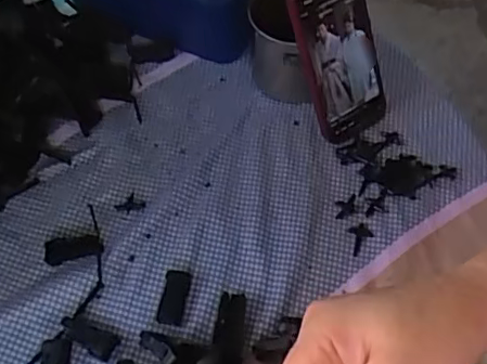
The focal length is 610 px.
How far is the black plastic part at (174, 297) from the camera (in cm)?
51.1
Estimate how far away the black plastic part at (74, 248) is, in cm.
53.8
